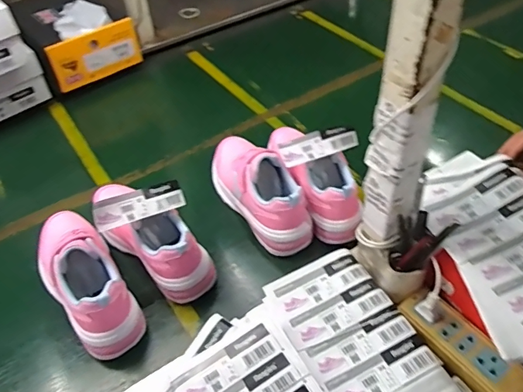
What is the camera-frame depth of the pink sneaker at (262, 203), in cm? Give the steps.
Edge pixels: (222, 139), (304, 248)
Real size across the view ≈ 21.9 cm
Size in pixels = √((304 − 222)² + (248 − 139)²) = 136 px
Focal length ≈ 450 px
Distance = focal length × real size ÷ size in pixels = 450 × 21.9 ÷ 136 = 72.5 cm
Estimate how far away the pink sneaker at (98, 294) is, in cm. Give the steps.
Edge pixels: (48, 218), (127, 350)
Real size across the view ≈ 21.4 cm
Size in pixels = √((127 − 48)² + (350 − 218)²) = 154 px
Distance = focal length × real size ÷ size in pixels = 450 × 21.4 ÷ 154 = 62.5 cm
